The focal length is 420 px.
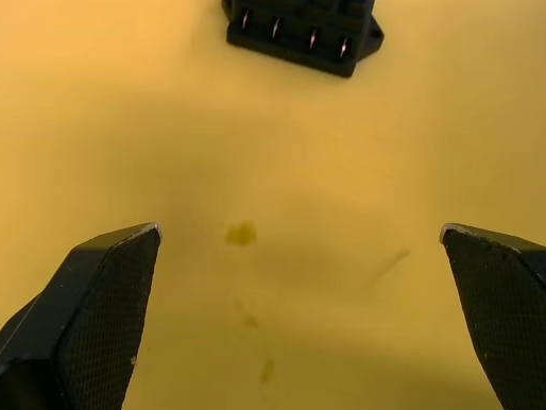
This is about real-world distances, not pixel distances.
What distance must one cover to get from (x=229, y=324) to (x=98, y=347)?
0.255 feet

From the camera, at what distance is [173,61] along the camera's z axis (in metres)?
0.194

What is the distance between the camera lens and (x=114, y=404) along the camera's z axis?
7.3cm

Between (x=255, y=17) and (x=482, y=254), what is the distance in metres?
0.149

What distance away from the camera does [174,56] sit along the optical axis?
0.195 meters

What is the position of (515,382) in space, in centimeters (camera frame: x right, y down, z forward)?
(4.3, 3.2, 7.6)

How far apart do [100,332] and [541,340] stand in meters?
0.072

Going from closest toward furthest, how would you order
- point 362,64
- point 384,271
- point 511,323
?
1. point 511,323
2. point 384,271
3. point 362,64

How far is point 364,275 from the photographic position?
15.3 cm

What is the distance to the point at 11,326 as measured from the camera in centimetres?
5.9

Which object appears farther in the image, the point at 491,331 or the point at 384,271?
the point at 384,271

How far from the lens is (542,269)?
73mm

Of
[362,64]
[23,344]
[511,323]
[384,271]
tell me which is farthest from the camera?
[362,64]

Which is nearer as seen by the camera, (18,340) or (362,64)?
(18,340)

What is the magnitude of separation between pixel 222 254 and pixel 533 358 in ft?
0.340

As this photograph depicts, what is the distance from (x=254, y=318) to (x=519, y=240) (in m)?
0.088

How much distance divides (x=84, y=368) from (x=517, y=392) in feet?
0.241

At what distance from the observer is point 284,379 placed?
134 mm

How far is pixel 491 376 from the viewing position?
84 millimetres

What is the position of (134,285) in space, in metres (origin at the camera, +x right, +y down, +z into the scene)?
(-0.028, 0.016, 0.084)

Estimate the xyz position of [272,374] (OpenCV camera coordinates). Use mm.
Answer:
(0, 54, 134)

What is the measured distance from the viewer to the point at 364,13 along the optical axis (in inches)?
7.09
